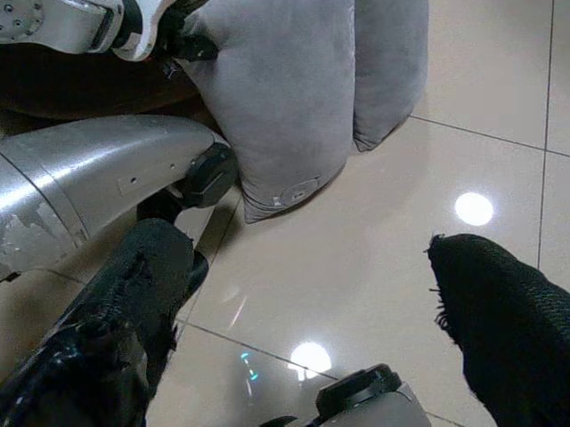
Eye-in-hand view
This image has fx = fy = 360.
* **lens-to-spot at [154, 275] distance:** 0.080 meters
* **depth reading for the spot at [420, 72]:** 0.731 meters
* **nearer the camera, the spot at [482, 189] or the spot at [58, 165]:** the spot at [58, 165]
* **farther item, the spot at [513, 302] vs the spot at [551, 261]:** the spot at [551, 261]
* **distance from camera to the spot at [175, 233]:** 0.098 meters
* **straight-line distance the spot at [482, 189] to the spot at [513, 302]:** 0.741 meters
